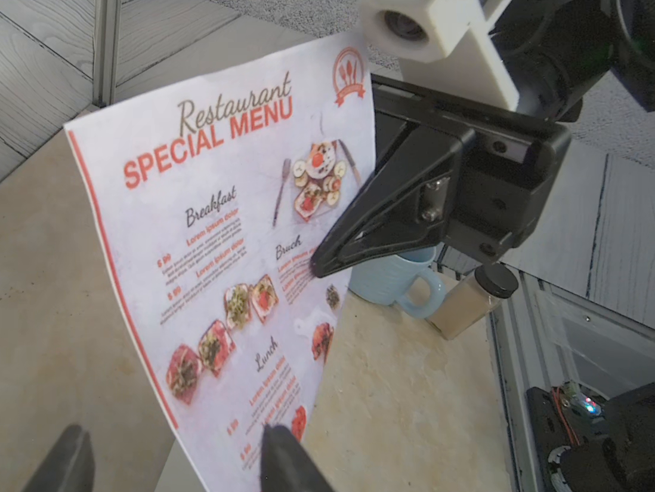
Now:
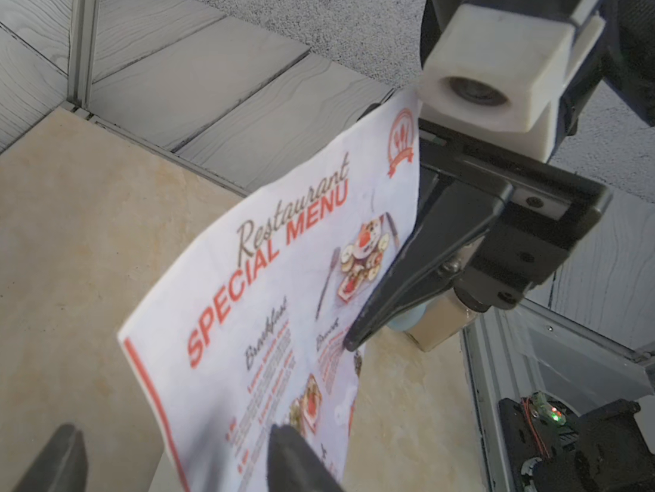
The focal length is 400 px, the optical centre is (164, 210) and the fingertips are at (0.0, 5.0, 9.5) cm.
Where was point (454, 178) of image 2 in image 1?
[420, 124]
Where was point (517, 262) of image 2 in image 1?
[492, 210]
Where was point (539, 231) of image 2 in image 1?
[504, 174]
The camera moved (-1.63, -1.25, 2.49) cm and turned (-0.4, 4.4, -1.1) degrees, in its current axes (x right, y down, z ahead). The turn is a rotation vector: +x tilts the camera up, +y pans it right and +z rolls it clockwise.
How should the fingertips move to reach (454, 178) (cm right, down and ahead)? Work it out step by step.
Match in image 1: (420, 124)
Lens distortion: small
Corrected for the turn = (420, 124) rotated by (0.4, -4.4, 1.1) degrees = (381, 129)
Disparity in x = 381 − 454 = -73 px
Pixels from centre = 381 − 164 = 217 px
Depth = (focal length × move right − pixels from centre × move ahead) ÷ disparity = (400 × (-1.63) − 217 × 2.49) ÷ (-73) = (-652 − 540.33) ÷ (-73) = -1192.33 ÷ (-73) = 16.3 cm
Right of the camera = (x − centre x) × depth ÷ focal length = (454 − 164) × 16.3 ÷ 400 = 11.8 cm
Down from the camera = (y − centre y) × depth ÷ focal length = (178 − 210) × 16.3 ÷ 400 = -1.3 cm
From the fingertips = (right, down, depth) − fingertips = (11.8, -1.3, 16.3) − (0.0, 5.0, 9.5) = (11.8, -6.3, 6.8) cm
Between the fingers? no
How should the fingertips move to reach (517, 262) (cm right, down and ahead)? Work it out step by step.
Match in image 1: (492, 210)
Lens distortion: small
Corrected for the turn = (492, 210) rotated by (0.4, -4.4, 1.1) degrees = (444, 213)
Disparity in x = 444 − 517 = -73 px
Pixels from centre = 444 − 164 = 280 px
Depth = (focal length × move right − pixels from centre × move ahead) ÷ disparity = (400 × (-1.63) − 280 × 2.49) ÷ (-73) = (-652 − 697.2) ÷ (-73) = -1349.2 ÷ (-73) = 18.5 cm
Right of the camera ≈ 16.4 cm
Down from the camera ≈ 2.2 cm
From the fingertips = (right, down, depth) − fingertips = (16.4, 2.2, 18.5) − (0.0, 5.0, 9.5) = (16.4, -2.8, 9.0) cm
Between the fingers? no
